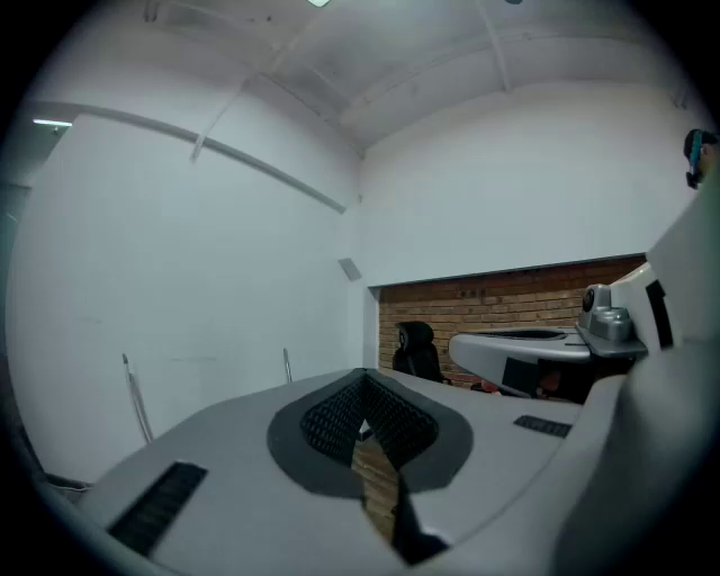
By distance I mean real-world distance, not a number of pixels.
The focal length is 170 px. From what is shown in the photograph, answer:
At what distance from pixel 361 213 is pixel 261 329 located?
4.008 ft

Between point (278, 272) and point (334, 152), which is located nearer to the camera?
point (278, 272)

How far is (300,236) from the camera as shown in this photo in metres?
1.144

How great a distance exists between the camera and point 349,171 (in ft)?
4.935

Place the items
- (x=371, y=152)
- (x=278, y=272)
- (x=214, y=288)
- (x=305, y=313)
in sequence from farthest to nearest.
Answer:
1. (x=371, y=152)
2. (x=305, y=313)
3. (x=278, y=272)
4. (x=214, y=288)

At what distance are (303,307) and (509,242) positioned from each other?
54.01 inches

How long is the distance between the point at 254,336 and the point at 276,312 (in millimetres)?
194

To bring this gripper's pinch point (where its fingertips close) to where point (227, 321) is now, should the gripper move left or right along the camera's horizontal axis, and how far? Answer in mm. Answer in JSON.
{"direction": "left", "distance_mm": 709}

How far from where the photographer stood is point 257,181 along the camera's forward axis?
0.895 metres

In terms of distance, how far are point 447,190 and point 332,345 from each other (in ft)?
4.786

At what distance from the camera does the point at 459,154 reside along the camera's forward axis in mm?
1010

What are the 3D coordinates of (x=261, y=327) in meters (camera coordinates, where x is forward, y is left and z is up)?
(0.893, 0.577, -0.239)

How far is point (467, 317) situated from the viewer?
1.017 meters

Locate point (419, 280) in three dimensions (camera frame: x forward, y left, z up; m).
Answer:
(1.159, -0.410, 0.044)

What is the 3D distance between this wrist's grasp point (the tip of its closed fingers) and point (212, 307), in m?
0.965

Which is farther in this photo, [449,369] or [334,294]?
[334,294]

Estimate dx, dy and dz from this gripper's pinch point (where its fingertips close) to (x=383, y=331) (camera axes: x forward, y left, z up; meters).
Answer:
(1.327, -0.184, -0.332)

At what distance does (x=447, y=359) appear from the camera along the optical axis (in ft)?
3.462

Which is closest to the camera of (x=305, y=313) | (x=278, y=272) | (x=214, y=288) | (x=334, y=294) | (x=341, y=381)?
(x=341, y=381)

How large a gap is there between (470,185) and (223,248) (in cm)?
160.1

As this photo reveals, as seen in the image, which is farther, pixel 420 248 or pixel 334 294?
pixel 334 294

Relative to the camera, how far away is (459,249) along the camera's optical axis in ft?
3.245

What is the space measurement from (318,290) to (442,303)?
90.2 centimetres

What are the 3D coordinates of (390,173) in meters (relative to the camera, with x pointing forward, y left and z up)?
(1.403, -0.281, 1.059)

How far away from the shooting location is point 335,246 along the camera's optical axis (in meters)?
1.393

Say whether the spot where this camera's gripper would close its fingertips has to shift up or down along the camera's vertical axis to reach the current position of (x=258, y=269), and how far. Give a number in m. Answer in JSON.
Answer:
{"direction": "up", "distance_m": 0.156}

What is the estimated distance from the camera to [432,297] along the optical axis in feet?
3.930
